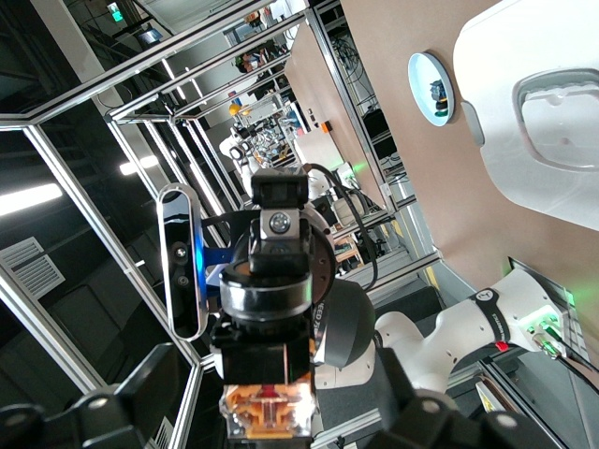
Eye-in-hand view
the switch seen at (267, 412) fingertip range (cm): 2.3
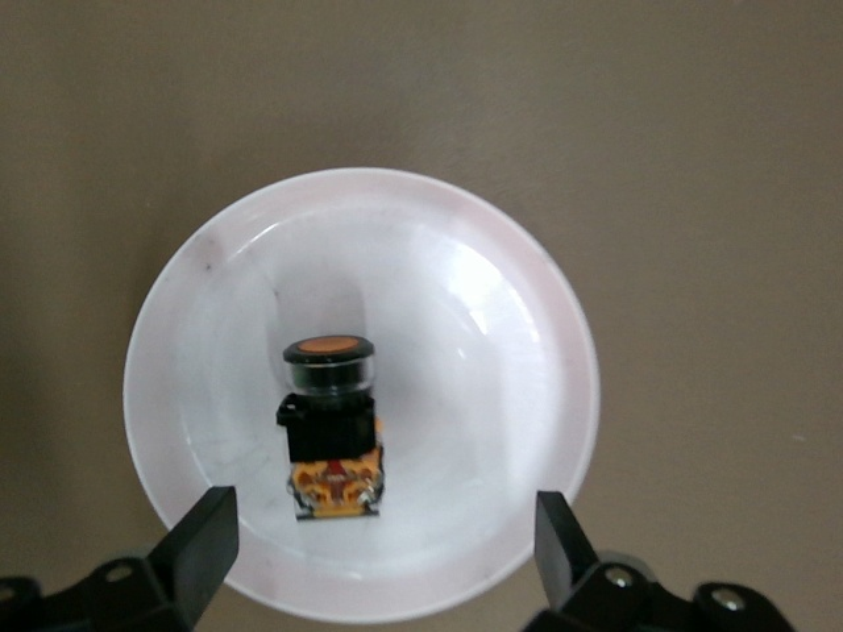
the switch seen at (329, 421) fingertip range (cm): 3.8
